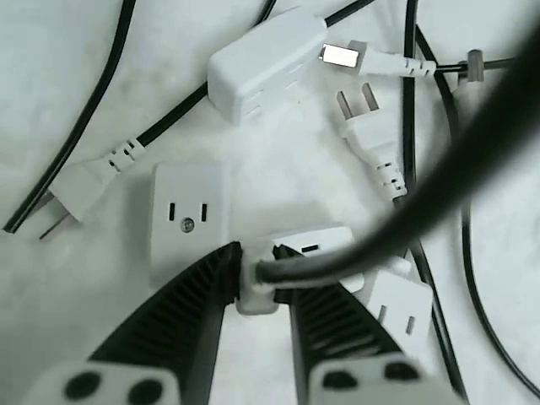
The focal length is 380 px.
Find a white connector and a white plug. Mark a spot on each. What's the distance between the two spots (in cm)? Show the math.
White connector: at (369, 132), depth ~ 15.5 cm
White plug: at (190, 206), depth ~ 13.8 cm
Gap across the image ~ 7.5 cm
Depth gap = 15.5 - 13.8 = 1.7 cm
Total distance = sqrt(gap across the image**2 + depth gap**2) = sqrt(7.5**2 + 1.7**2) = 7.7 cm
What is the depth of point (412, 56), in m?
0.160
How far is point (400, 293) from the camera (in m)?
0.147
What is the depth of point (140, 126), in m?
0.156
